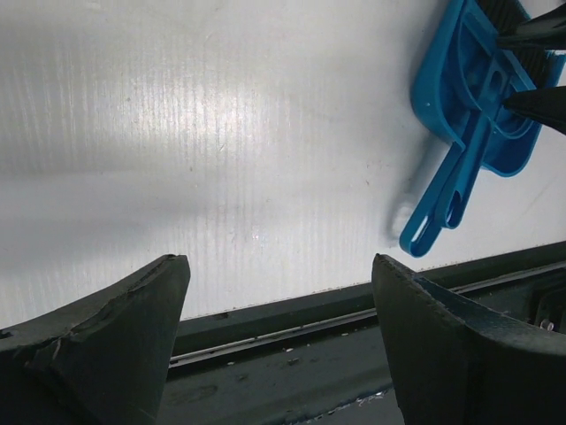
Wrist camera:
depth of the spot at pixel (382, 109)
23.4 centimetres

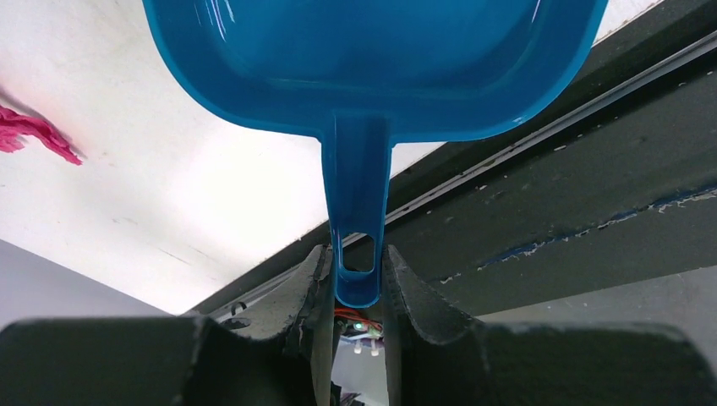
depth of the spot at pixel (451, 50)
12.4 centimetres

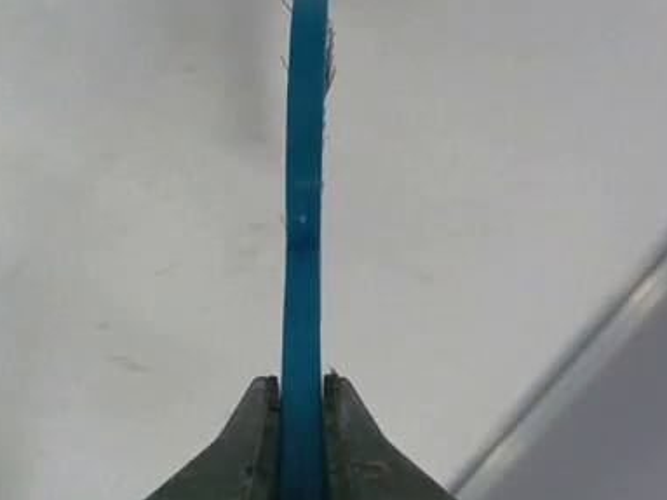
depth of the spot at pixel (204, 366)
37.4 centimetres

